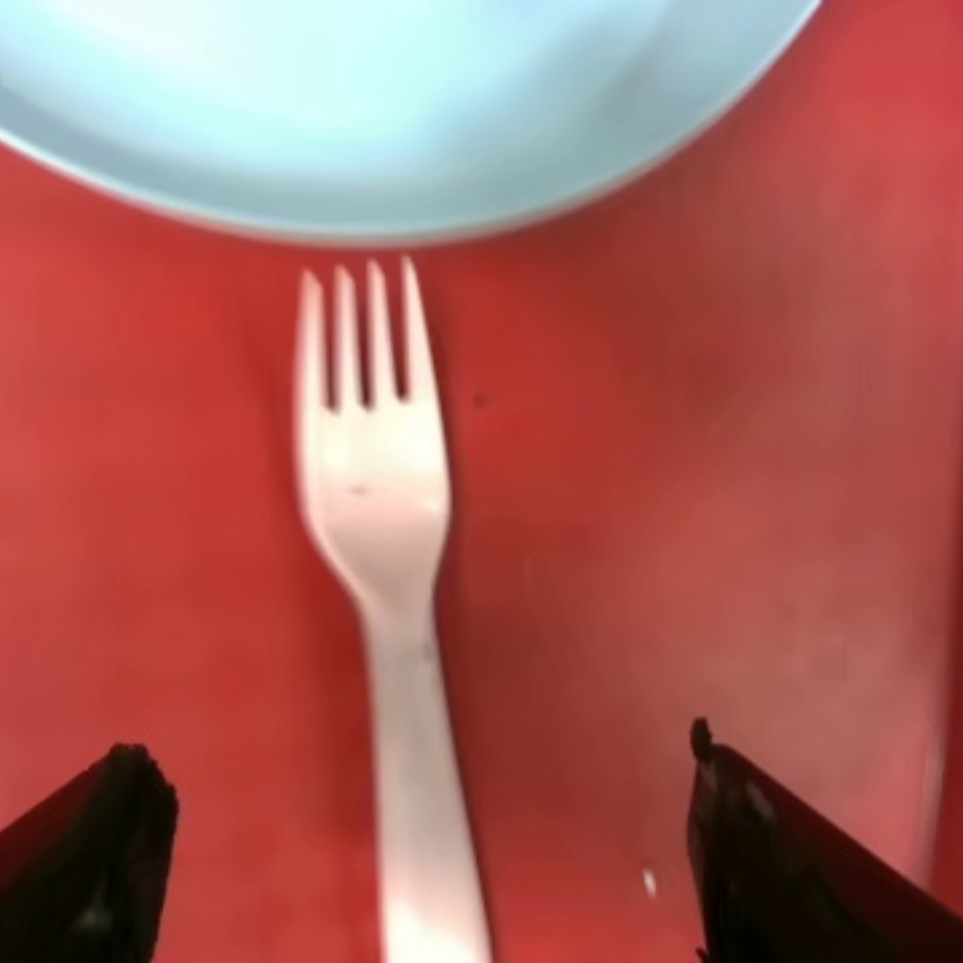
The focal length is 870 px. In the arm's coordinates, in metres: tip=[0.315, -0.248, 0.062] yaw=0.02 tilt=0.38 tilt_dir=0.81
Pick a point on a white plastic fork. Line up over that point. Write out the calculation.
White plastic fork: at (373, 464)
Where the gripper would land: (328, 600)
Error right in the image ~ 0.008 m
Error up in the image ~ 0.026 m
Image right, in the arm's axes = (cos(yaw), sin(yaw)) = (cos(0.02), sin(0.02)) = (1.000, 0.020)
Image up, in the arm's axes = (-sin(yaw), cos(yaw)) = (-0.020, 1.000)
Move = error right * image right + error up * image up = 0.008 * (1.000, 0.020) + 0.026 * (-0.020, 1.000) = (0.007, 0.026) m
New position = tip + move = (0.315, -0.248) + (0.007, 0.026) = (0.322, -0.222) m
Length of the move = sqrt(0.007**2 + 0.026**2) = 0.027 m
Lined up before moving (within 0.02 m)? 0.027 >= 0.02, so no
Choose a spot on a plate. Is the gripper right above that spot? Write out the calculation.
Plate: at (333, 121)
Where the gripper would land: (328, 600)
Error right in the image ~ 0.001 m
Error up in the image ~ 0.081 m
Image right, in the arm's axes = (cos(yaw), sin(yaw)) = (cos(0.02), sin(0.02)) = (1.000, 0.020)
Image up, in the arm's axes = (-sin(yaw), cos(yaw)) = (-0.020, 1.000)
Move = error right * image right + error up * image up = 0.001 * (1.000, 0.020) + 0.081 * (-0.020, 1.000) = (-0.001, 0.081) m
New position = tip + move = (0.315, -0.248) + (-0.001, 0.081) = (0.314, -0.167) m
Length of the move = sqrt((-0.001)**2 + 0.081**2) = 0.081 m
Lined up (within 0.02 m)? 0.081 >= 0.02, so no
